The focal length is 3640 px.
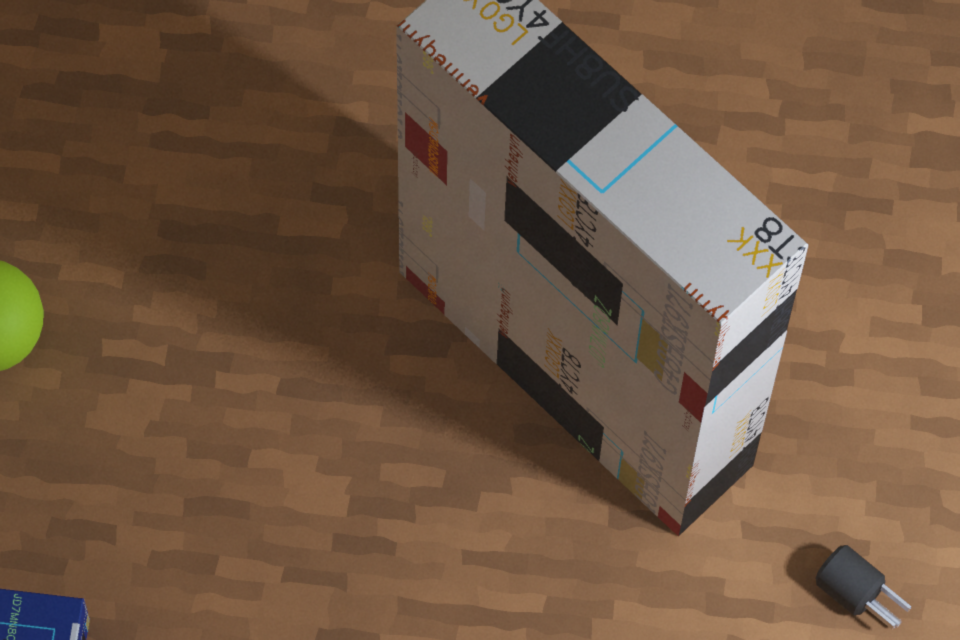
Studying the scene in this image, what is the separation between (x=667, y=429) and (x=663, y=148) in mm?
186

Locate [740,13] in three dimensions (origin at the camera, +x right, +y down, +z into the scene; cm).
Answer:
(14.6, -17.1, 203.2)

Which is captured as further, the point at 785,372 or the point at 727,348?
the point at 785,372

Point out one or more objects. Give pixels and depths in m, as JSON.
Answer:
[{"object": "plug", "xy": [857, 585], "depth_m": 1.875}]

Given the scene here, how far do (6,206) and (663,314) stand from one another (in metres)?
0.452

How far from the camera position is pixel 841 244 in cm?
197.9

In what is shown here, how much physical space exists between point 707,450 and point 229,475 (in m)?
0.270

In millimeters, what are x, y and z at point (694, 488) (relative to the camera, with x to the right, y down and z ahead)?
(109, 86, 1855)

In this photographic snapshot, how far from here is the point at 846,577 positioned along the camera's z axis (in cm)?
187.6

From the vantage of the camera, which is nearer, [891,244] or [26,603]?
[26,603]

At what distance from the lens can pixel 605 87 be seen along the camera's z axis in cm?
168.5

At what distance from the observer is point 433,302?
1958 mm

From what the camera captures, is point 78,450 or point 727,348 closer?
point 727,348

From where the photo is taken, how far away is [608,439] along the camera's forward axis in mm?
1888

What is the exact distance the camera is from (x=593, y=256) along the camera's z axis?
5.608 ft

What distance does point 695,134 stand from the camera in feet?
6.570

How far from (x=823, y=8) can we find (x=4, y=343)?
497mm

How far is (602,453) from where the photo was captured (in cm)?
191.3
